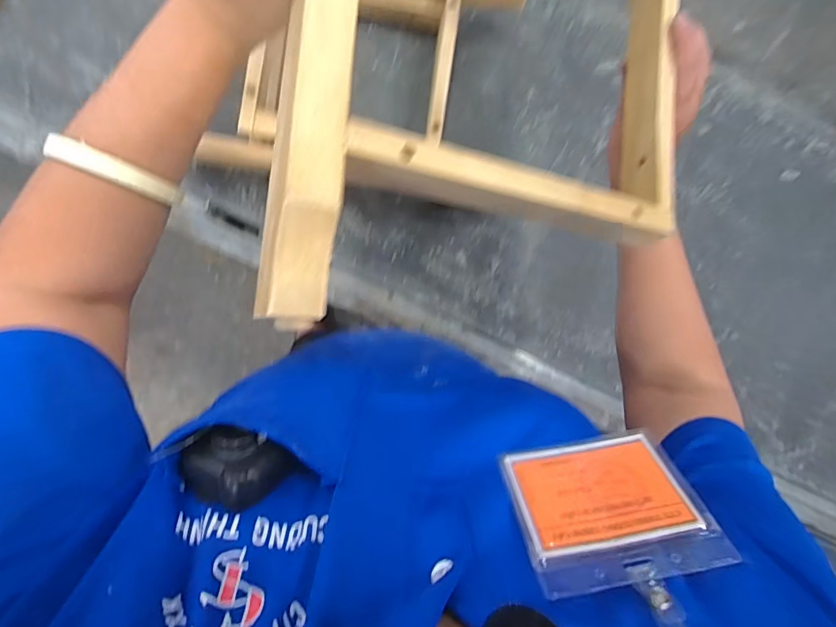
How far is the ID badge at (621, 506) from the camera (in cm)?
25.1
